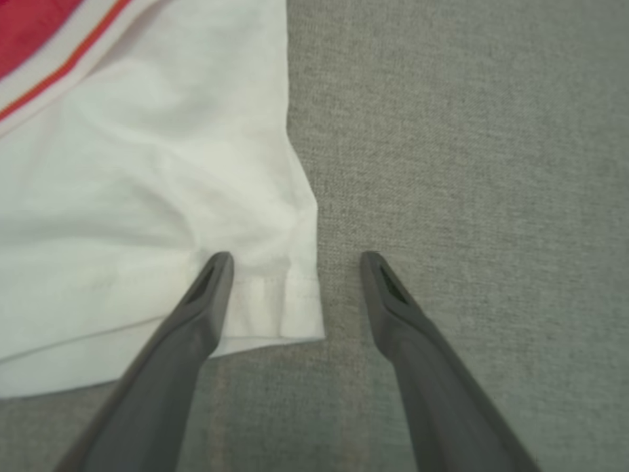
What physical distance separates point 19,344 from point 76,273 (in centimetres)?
2.5

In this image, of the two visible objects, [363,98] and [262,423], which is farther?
[363,98]

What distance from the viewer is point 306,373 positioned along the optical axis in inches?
3.75

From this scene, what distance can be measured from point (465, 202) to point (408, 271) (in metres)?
0.034

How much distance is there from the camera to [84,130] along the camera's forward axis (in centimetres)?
9.5

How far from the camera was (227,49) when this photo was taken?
0.111 meters

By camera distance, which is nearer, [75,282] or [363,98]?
[75,282]

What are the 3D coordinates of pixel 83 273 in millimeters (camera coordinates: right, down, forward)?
(-69, 11, 90)

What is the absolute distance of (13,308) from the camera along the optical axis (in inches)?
3.28

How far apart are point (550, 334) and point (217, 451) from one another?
112 millimetres

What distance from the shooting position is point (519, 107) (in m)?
0.135

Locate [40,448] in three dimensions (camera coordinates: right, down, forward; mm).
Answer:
(-75, 59, 80)

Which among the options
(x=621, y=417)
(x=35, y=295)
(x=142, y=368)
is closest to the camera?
(x=142, y=368)

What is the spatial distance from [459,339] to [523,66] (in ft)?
0.392

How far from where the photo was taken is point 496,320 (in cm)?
11.1

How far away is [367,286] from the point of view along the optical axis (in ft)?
0.322

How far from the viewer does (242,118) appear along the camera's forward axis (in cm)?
10.8
